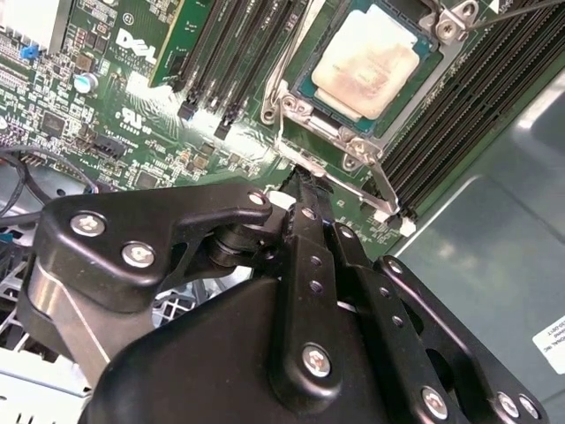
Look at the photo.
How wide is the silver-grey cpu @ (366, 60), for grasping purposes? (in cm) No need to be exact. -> Approximately 4 centimeters.
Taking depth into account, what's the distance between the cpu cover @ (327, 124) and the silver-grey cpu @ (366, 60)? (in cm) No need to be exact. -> Approximately 4 centimeters.
